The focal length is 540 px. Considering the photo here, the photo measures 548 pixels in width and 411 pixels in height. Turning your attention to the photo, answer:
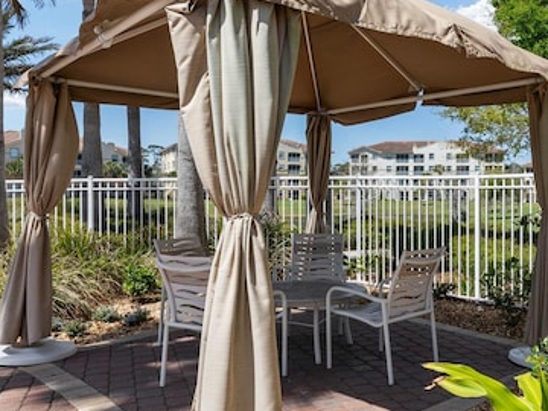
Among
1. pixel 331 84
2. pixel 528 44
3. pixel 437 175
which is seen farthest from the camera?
pixel 528 44

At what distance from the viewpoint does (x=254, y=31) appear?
8.48ft

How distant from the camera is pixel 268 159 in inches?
103

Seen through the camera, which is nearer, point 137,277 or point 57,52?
point 57,52

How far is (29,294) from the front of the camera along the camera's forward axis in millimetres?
4923

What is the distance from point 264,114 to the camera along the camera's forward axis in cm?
259

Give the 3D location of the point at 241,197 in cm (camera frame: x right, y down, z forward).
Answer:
(-15, -4, 262)

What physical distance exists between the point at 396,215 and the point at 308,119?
2187mm

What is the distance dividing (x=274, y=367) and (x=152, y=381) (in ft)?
6.66

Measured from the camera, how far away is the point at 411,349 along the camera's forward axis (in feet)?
16.2

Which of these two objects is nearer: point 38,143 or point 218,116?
point 218,116

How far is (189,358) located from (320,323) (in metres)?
1.41

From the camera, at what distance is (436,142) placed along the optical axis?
7658 centimetres

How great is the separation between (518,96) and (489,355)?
93.7 inches

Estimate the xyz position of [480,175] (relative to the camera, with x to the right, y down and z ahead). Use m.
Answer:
(2.64, -0.39, 6.69)

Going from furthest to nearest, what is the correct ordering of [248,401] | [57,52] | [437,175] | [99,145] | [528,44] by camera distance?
1. [99,145]
2. [528,44]
3. [437,175]
4. [57,52]
5. [248,401]

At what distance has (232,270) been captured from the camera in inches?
103

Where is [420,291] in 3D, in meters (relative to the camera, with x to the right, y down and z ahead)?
(1.24, 0.73, 4.43)

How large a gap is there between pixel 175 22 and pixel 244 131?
2.01 feet

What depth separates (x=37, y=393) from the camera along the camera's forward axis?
13.7ft

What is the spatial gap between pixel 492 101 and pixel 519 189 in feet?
5.45

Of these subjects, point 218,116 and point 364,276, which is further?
point 364,276

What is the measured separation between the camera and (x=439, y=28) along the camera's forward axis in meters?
3.04
